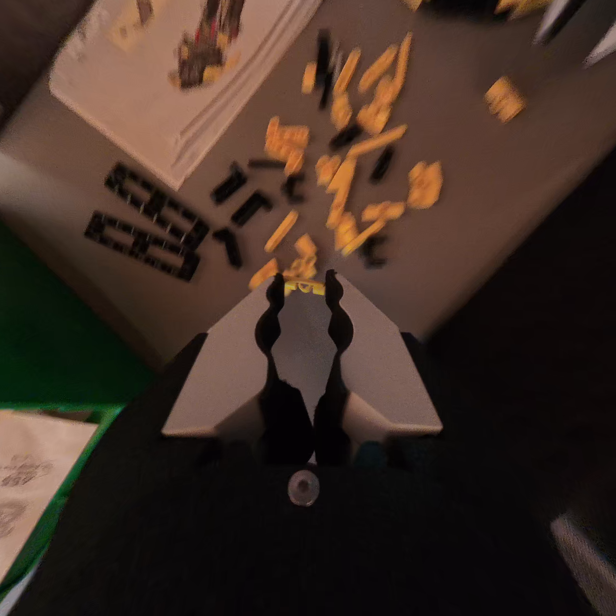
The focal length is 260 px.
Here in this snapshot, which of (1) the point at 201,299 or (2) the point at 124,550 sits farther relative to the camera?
(1) the point at 201,299

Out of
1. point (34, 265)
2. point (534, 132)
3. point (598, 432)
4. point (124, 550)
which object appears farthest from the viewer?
point (34, 265)

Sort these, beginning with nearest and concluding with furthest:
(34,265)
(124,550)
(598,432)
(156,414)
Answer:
(124,550)
(156,414)
(598,432)
(34,265)

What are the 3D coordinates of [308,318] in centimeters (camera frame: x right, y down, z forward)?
(0.1, 0.7, 18.0)

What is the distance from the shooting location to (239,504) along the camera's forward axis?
1.86 inches

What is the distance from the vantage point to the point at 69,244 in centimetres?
22.4

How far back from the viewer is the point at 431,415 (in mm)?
67

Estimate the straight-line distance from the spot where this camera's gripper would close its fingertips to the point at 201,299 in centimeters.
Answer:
9.3

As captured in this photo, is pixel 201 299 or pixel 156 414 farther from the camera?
pixel 201 299

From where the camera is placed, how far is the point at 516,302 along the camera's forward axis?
14.0cm

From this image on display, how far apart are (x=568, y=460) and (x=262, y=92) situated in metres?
0.308

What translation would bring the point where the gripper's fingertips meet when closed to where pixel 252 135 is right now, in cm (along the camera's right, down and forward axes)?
(-4.4, -12.3, 5.3)

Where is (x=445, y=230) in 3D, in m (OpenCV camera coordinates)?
(0.091, -0.051, 0.170)

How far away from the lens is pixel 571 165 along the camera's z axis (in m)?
0.161

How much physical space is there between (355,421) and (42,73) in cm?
42.1

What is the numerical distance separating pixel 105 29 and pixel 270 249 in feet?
0.923

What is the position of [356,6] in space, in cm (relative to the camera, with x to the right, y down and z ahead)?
(3.8, -23.5, 20.2)

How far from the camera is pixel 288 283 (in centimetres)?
17.2

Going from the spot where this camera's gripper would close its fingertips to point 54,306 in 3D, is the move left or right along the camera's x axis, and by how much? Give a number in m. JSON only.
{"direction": "left", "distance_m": 0.172}

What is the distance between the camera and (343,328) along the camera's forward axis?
0.333 feet

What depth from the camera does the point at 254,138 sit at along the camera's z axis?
0.205 meters

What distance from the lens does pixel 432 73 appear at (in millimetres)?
184

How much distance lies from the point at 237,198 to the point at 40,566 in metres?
0.204

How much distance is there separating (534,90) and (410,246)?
0.130 meters

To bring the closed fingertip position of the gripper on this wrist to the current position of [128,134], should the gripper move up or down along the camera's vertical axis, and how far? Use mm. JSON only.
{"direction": "up", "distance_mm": 137}

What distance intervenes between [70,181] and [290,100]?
20.9 centimetres

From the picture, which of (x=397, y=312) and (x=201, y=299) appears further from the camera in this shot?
(x=201, y=299)
